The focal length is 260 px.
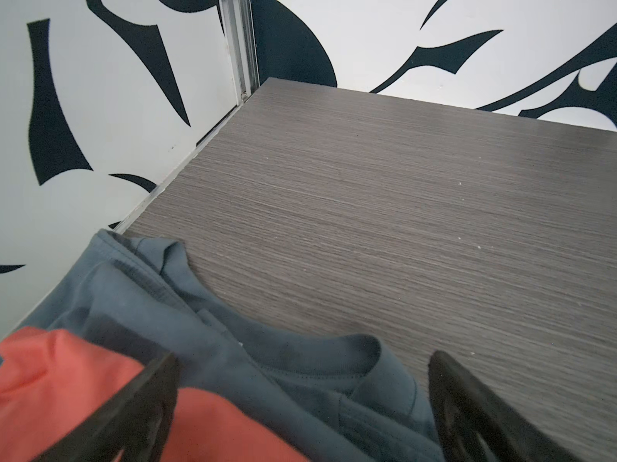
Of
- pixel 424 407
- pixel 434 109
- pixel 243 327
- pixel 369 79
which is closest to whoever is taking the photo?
pixel 424 407

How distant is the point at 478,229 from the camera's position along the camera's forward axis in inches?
8.87

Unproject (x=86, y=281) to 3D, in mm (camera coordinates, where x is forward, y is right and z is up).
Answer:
(155, -136, -29)

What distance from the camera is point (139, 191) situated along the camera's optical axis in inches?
12.00

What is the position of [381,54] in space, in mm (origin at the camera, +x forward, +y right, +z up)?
(370, 106, 241)

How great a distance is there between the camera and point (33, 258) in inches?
8.60

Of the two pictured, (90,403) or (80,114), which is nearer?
(90,403)

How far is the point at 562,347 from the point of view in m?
0.17

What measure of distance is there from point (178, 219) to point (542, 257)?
0.30m

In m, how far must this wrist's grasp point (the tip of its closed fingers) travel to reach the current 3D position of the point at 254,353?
0.07

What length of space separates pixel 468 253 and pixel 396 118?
0.20 metres

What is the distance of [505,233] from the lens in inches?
8.80

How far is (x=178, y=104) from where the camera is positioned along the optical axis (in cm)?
33.0

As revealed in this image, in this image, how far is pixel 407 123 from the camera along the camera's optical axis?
33.0 centimetres

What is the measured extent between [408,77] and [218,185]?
31.9 centimetres

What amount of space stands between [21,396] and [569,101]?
57.9cm

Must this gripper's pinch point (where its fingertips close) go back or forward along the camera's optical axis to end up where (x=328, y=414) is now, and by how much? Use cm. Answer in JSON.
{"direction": "forward", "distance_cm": 3.6}

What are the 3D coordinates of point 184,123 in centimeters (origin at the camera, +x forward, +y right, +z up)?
(35.0, -17.3, 14.1)

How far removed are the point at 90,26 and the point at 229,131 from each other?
0.14 metres

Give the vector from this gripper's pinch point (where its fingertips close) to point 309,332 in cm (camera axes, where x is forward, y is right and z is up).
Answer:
(7.3, 0.4, -1.4)

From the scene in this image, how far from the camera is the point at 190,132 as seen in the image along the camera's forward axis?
1.196 ft

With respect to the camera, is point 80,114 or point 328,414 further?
point 80,114

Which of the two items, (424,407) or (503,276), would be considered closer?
(424,407)

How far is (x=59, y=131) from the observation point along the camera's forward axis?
0.699 feet

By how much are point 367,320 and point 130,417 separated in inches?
5.36

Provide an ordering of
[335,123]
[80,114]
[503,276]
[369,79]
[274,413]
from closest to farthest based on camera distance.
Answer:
[274,413], [503,276], [80,114], [335,123], [369,79]

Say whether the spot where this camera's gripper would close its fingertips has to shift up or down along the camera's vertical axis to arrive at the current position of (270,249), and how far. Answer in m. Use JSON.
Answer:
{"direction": "up", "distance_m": 0.034}
